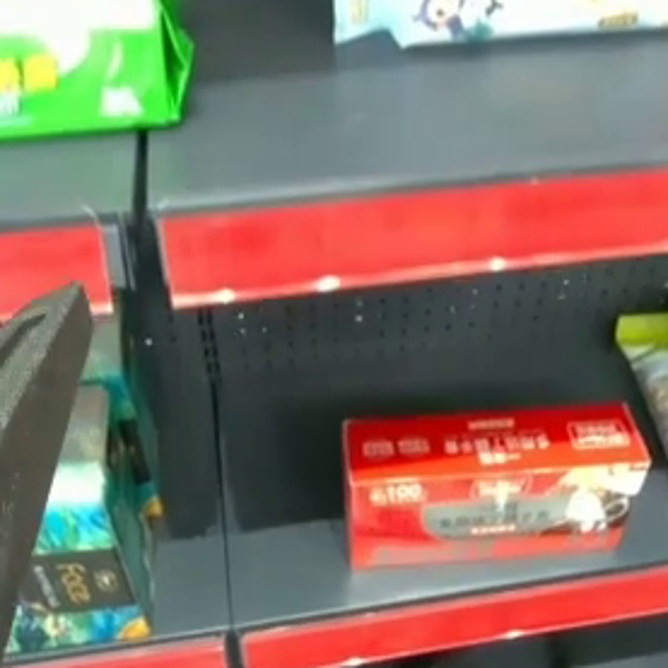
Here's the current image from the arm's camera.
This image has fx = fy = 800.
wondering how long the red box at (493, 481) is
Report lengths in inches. Roughly 9.4 in at its longest.
